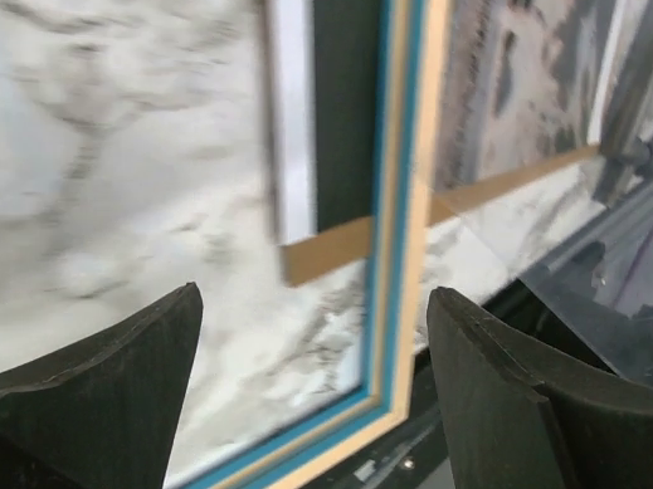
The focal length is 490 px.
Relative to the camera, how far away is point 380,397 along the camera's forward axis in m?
0.295

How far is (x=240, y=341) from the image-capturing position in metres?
0.234

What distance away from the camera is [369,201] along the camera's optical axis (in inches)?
9.74

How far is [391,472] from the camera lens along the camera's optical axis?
370 millimetres

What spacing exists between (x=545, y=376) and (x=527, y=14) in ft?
0.865

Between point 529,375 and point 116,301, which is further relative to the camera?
point 116,301

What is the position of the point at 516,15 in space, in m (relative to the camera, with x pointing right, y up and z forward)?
(0.107, 0.129, 0.271)

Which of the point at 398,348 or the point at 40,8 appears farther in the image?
the point at 398,348

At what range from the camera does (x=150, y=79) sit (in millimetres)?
167

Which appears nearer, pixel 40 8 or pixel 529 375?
pixel 529 375

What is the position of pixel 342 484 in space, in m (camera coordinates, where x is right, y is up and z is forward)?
(0.011, -0.165, 0.338)

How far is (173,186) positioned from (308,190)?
0.200ft

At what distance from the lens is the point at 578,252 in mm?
454

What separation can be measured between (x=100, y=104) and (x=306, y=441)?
0.203 m

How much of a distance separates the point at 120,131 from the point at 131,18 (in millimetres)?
36

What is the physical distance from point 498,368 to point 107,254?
14.4 cm

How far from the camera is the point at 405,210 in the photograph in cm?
24.5

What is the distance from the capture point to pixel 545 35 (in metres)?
0.296

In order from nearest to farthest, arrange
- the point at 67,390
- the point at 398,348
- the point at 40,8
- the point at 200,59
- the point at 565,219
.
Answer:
the point at 67,390 < the point at 40,8 < the point at 200,59 < the point at 398,348 < the point at 565,219

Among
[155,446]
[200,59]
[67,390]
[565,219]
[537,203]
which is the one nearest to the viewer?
[67,390]

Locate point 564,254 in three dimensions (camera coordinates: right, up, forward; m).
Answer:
(0.214, -0.009, 0.437)

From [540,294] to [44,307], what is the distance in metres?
0.385

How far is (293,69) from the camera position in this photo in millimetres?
195
